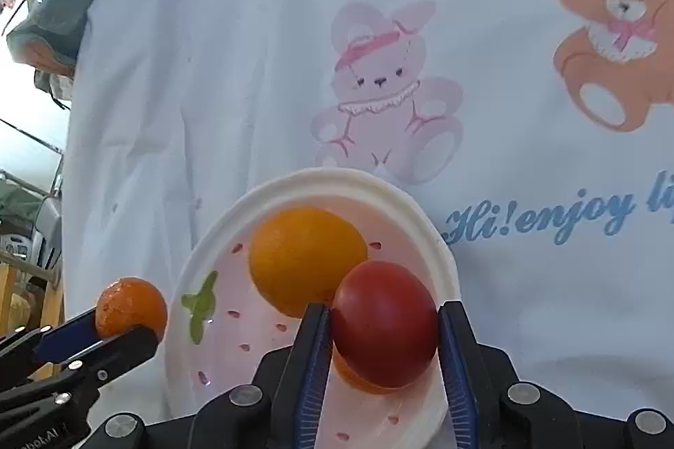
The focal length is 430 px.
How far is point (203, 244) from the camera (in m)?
0.273
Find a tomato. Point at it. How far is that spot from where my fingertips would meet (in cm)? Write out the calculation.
Where the fingertips would meet: at (388, 324), depth ≈ 12.9 cm
Tomato: at (385, 323), depth ≈ 10.8 cm
Forward = object depth − fingertip depth = 10.8 − 12.9 = -2.1 cm
Right of the fingertips ≈ -0.1 cm
Down from the fingertips ≈ -0.6 cm
Total distance = √(forward² + right² + down²) = √((-2.1)² + (-0.1)² + (-0.6)²) = 2.2 cm
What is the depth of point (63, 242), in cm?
38.2
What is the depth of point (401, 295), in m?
0.112
